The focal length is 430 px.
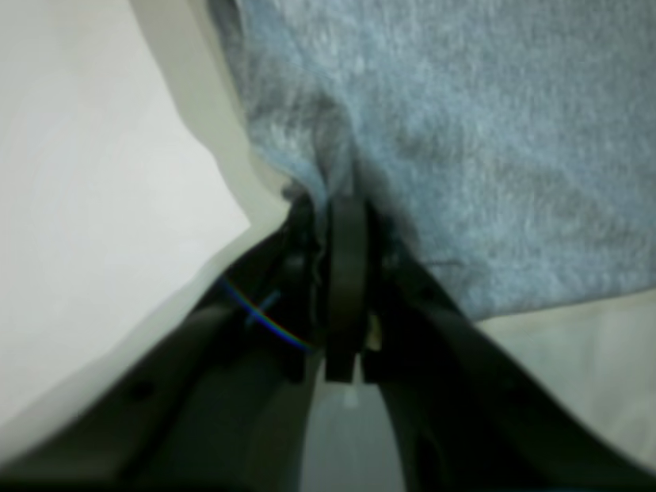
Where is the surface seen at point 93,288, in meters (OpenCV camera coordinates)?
(-0.053, 0.010, 0.099)

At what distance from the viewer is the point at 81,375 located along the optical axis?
99mm

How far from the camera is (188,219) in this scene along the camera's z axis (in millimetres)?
107

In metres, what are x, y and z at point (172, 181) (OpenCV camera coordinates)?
(-0.037, -0.015, 0.104)

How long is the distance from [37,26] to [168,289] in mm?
62

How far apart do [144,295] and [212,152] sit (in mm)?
38

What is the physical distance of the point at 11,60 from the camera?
0.090 meters

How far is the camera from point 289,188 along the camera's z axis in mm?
111

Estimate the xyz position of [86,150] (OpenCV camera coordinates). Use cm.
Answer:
(-5.3, -2.1, 9.7)

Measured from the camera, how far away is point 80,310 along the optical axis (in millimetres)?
98

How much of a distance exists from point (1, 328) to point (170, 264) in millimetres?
36

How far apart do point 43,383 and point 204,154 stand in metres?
0.063

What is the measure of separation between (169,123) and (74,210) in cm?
2.9

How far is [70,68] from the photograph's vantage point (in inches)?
3.71

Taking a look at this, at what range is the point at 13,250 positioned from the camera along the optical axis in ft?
0.303

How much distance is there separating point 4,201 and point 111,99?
0.102 ft

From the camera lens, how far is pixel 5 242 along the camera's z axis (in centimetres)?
9.2

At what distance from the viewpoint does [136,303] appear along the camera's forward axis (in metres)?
0.103
